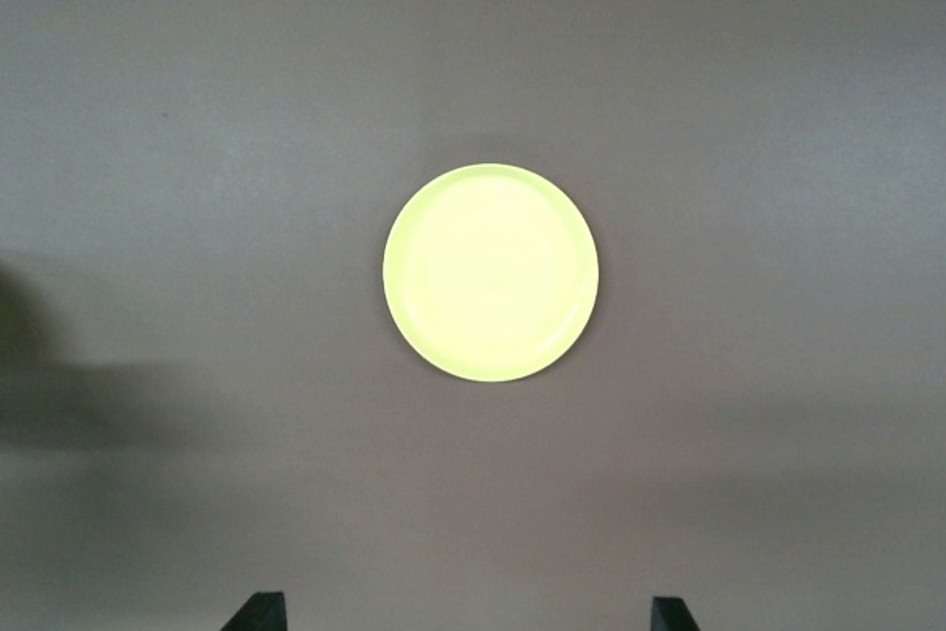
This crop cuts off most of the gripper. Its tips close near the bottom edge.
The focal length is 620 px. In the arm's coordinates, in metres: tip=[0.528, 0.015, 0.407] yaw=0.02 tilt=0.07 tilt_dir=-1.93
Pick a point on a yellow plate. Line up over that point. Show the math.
Yellow plate: pixel (489, 271)
Where the gripper would land: (511, 373)
Offset right in the image ≈ -0.018 m
Offset up in the image ≈ 0.089 m
Image right, in the arm's axes = (cos(yaw), sin(yaw)) = (cos(0.02), sin(0.02)) = (1.000, 0.020)
Image up, in the arm's axes = (-sin(yaw), cos(yaw)) = (-0.020, 1.000)
Move = offset right · image right + offset up · image up = -0.018 · (1.000, 0.020) + 0.089 · (-0.020, 1.000) = (-0.020, 0.089) m
Target = tip + move = (0.528, 0.015) + (-0.020, 0.089) = (0.508, 0.104) m
Distance to move = √((-0.020)² + 0.089²) = 0.091 m
Already lined up (within 0.02 m)? 0.091 ≥ 0.02, so no
